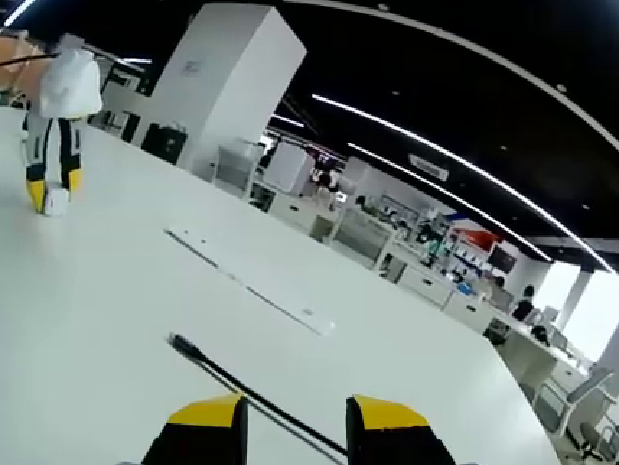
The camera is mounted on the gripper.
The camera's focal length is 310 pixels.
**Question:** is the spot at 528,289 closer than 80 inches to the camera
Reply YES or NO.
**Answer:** NO

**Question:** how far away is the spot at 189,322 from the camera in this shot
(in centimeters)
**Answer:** Somewhere near 26.0 centimeters.

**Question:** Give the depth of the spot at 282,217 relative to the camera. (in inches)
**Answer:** 100.3 inches or so.

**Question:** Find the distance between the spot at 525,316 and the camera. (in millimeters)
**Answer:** That's 3417 millimeters.

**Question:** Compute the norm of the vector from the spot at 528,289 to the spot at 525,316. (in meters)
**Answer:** Straight line: 0.758 meters.

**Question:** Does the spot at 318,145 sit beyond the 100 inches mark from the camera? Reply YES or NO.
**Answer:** YES

